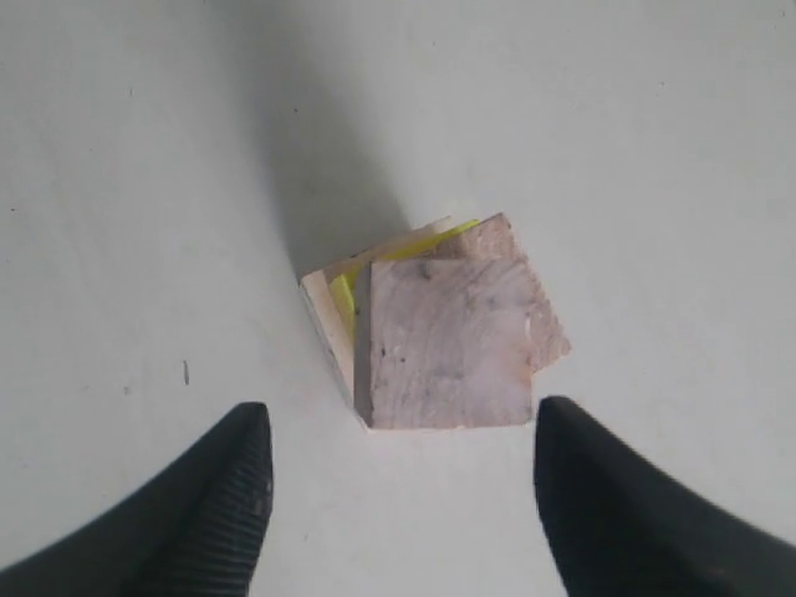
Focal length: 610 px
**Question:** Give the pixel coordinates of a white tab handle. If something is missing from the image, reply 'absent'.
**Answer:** absent

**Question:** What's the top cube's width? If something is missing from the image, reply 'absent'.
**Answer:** 4.3 cm.

